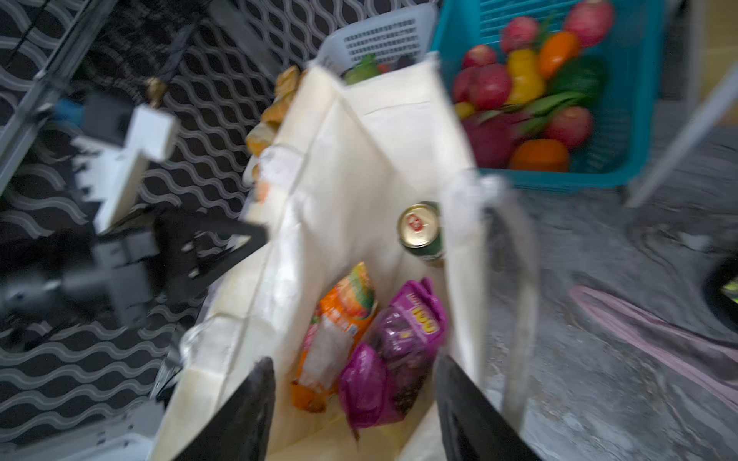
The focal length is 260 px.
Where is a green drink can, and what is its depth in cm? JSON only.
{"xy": [419, 231], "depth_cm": 32.5}
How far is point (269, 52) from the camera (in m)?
0.746
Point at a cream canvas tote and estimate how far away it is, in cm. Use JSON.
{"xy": [359, 160], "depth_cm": 29.5}
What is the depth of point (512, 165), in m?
0.356
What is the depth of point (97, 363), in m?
0.538
